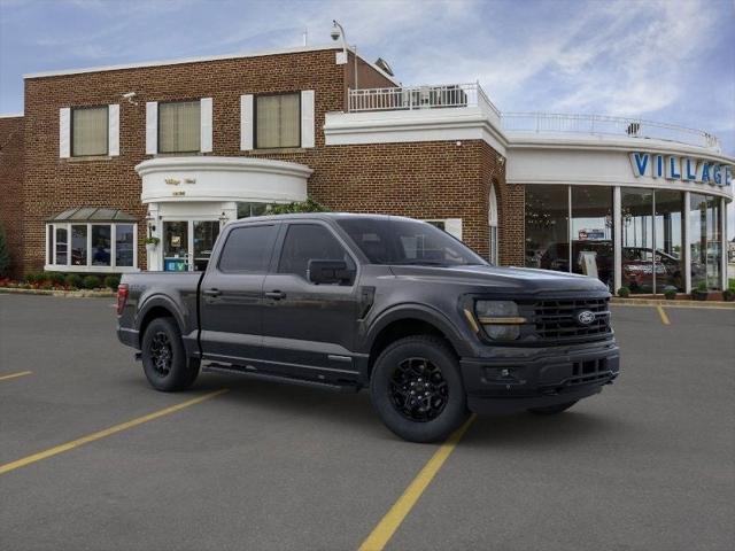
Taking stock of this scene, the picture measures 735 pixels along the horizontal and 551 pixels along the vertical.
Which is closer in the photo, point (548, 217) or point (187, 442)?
point (187, 442)

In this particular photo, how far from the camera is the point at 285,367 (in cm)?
681

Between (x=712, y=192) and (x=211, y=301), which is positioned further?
(x=712, y=192)

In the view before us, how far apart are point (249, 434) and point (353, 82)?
64.1ft

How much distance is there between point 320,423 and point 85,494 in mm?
2416

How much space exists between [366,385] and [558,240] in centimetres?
1968

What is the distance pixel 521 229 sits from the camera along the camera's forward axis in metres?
24.7

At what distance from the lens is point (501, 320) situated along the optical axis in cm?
556

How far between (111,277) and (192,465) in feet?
67.0

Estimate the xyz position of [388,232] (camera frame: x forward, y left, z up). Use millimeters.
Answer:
(6949, -203, 412)

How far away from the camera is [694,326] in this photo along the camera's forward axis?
15.5 meters

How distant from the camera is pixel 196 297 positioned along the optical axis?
7828mm

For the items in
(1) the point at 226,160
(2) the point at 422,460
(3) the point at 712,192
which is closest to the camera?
(2) the point at 422,460

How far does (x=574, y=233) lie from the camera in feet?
81.0

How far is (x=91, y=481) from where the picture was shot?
16.0 ft

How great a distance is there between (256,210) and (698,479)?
730 inches

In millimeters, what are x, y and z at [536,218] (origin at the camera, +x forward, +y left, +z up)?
(25016, -5836, 1959)

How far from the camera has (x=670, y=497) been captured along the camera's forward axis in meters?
4.55

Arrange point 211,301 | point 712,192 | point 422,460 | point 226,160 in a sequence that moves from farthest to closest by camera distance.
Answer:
point 712,192, point 226,160, point 211,301, point 422,460

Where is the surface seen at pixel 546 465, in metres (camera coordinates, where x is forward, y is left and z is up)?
(5.25, -1.29, -1.38)

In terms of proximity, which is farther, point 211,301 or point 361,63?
point 361,63

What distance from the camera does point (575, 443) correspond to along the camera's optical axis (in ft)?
19.3

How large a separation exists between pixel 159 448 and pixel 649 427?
13.8ft
